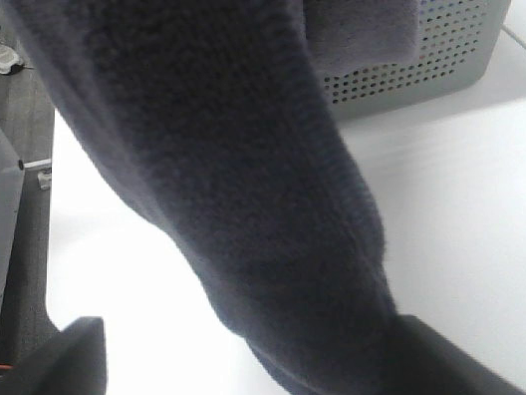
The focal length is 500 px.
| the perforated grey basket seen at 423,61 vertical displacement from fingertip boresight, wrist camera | Up: 4 centimeters. |
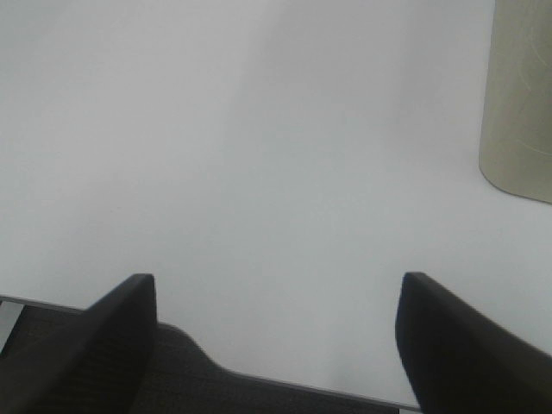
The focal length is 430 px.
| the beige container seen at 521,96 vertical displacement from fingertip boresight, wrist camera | Up: 2 centimeters. |
